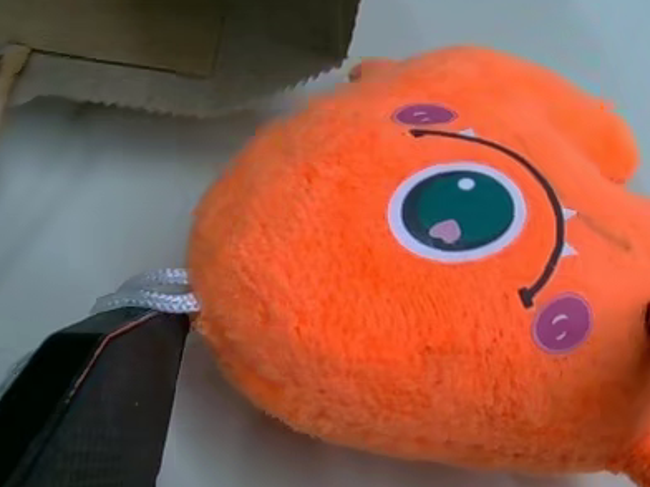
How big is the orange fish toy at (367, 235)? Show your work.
Actual span ≈ 7.2 cm
Edges: (205, 197), (648, 303)
Span in pixels = √((648 − 205)² + (303 − 197)²) = 456 px
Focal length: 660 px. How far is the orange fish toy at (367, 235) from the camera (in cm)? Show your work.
Depth = focal length × actual span / span in pixels = 660 × 7.2 / 456 = 10.4 cm
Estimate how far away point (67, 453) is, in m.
0.062
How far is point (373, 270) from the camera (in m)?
0.096
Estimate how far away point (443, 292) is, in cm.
9.5
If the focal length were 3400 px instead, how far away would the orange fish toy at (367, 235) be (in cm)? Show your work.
Depth = focal length × actual span / span in pixels = 3400 × 7.2 / 456 = 53.7 cm
